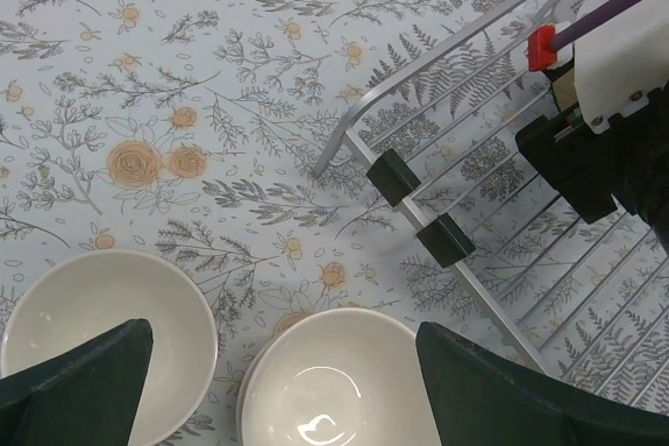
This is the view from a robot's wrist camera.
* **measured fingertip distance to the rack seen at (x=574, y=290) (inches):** 13.3
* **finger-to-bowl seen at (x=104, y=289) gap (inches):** 7.3
